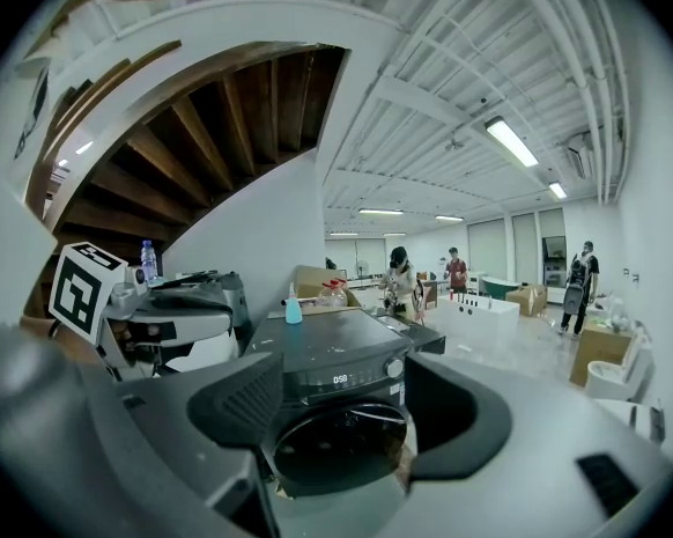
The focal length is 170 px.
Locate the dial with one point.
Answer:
(393,368)

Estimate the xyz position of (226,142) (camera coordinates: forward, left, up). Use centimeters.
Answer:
(102.6, 84.1, 94.9)

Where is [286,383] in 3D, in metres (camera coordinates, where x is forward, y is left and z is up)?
(0.436, 0.143, -0.324)

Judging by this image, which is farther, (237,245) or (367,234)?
(367,234)

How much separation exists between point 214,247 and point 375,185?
9.094ft

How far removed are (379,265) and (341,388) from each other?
603.0 centimetres

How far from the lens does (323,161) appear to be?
188.3 centimetres

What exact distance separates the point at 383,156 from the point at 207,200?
2254mm

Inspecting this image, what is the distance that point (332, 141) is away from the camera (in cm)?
153.3

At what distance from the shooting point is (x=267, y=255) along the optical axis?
1785mm

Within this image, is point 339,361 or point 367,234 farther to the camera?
point 367,234

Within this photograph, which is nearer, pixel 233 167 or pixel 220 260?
pixel 233 167

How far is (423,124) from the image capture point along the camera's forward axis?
1.45 metres

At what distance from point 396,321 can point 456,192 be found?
3.36m

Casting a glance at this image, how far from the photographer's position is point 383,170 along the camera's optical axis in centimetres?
259.0

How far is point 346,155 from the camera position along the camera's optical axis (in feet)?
7.02

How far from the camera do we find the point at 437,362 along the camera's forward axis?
0.232 feet

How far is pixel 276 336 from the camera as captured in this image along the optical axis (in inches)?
27.33
